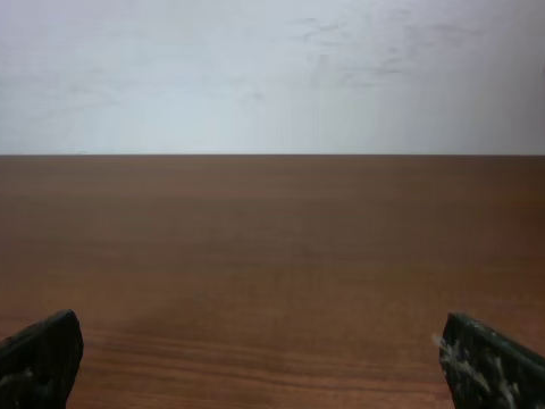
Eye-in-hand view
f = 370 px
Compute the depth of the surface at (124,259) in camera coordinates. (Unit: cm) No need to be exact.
40 centimetres
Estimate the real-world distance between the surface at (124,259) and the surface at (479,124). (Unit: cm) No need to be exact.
55 centimetres
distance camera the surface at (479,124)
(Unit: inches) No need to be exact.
23 inches
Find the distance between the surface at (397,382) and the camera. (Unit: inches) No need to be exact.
10 inches
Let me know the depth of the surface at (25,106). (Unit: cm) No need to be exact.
62 centimetres
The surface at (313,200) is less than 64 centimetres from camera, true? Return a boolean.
True
